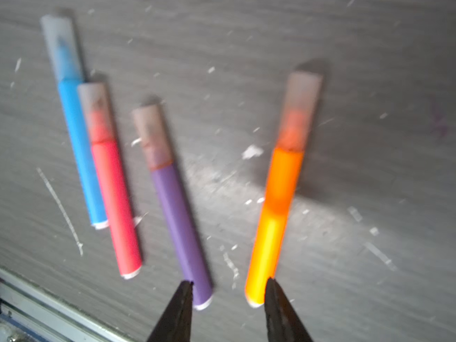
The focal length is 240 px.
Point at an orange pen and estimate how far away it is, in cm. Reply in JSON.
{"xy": [304, 82], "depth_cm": 11.4}
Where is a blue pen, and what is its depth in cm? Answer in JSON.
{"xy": [57, 25], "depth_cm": 14.4}
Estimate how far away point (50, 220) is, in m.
0.208
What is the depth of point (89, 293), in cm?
21.8
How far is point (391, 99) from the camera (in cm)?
11.2
